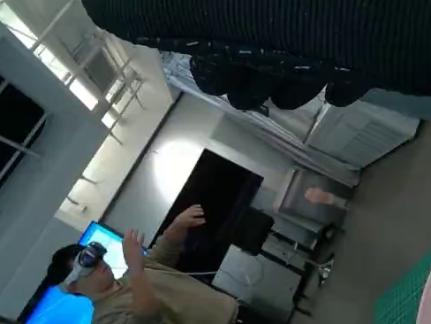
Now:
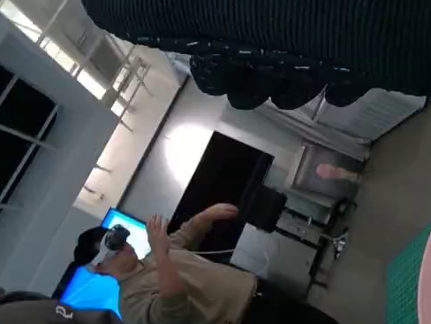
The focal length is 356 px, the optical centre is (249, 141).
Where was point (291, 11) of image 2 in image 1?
moved
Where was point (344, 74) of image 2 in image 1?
on the gripper
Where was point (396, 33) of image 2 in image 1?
on the gripper
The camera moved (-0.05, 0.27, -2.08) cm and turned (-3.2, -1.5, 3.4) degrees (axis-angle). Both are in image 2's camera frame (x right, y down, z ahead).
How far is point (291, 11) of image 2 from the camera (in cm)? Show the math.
In image 1: it moved, so can't triangulate
Depth ≈ 7.8 cm
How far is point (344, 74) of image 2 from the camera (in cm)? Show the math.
In image 1: it moves with the camera, so can't triangulate
Depth ≈ 8.2 cm
